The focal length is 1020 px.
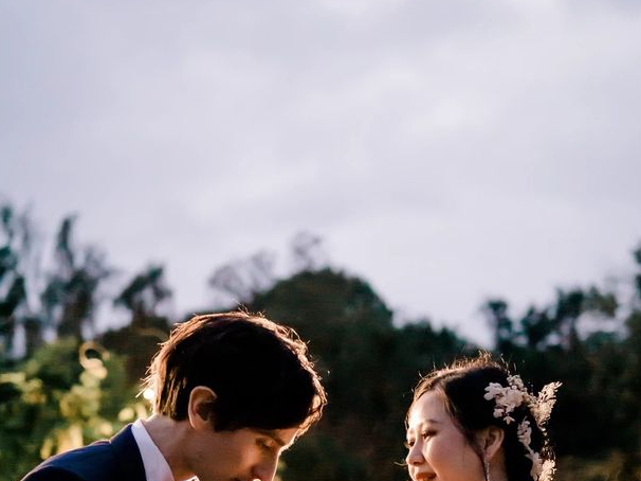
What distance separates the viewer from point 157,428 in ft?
9.65

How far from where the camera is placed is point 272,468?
2.98 meters

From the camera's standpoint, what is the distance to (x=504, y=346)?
25633mm

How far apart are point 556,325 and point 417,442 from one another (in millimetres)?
21528

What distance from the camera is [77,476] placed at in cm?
263

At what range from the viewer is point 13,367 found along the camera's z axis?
502 cm

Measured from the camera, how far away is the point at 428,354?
2407 centimetres

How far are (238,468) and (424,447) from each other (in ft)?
3.94

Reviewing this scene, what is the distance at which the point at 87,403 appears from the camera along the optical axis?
15.8 feet

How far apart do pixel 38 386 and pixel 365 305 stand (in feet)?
64.9

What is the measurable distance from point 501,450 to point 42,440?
81.6 inches

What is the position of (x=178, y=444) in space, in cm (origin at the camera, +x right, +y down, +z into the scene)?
(-41, 58, 290)

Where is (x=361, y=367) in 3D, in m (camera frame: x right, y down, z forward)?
(0.91, 2.82, 22.73)

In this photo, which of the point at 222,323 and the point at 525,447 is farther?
the point at 525,447

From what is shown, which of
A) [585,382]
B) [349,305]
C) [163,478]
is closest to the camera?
[163,478]

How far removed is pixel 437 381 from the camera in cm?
409

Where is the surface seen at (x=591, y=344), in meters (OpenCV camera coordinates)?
(5.74, 2.20, 21.58)

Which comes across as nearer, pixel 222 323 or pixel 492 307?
pixel 222 323

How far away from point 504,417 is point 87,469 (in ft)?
6.30

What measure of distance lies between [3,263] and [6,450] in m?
2.56

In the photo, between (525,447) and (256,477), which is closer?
(256,477)

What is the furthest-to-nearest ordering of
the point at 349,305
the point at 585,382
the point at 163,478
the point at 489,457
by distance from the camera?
the point at 349,305, the point at 585,382, the point at 489,457, the point at 163,478

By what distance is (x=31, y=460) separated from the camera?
4.63m
